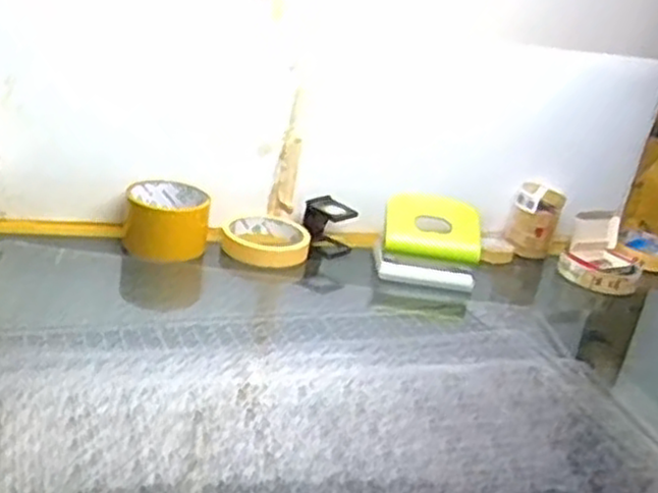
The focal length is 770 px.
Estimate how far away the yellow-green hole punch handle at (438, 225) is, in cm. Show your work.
Edge pixels: (384, 219), (481, 234)
Actual size ~ 10.1 cm
Size in the image = sqrt((481 - 384)**2 + (234 - 219)**2) = 98 px
Distance = focal length * actual size / size in the image = 770 * 10.1 / 98 = 79.4 cm
